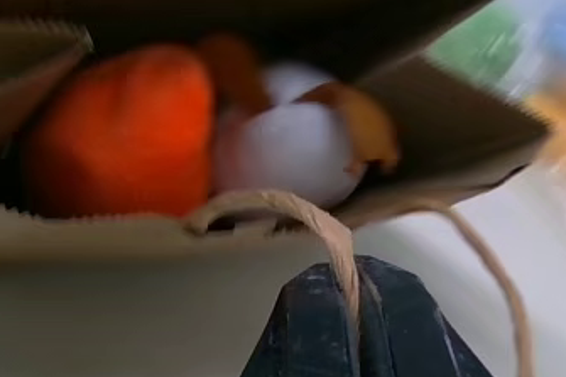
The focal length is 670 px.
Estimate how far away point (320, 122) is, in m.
0.238
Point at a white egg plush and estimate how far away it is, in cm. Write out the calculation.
Location: (294, 149)
Opposite edges: (219, 122), (349, 141)
Span in pixels = √((349 − 219)² + (141 − 122)²) = 131 px
Real span ≈ 4.8 cm
Distance from the camera = focal length × real span / span in pixels = 670 × 4.8 / 131 = 24.5 cm
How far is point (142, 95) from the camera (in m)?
0.206
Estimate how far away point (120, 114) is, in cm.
20.4
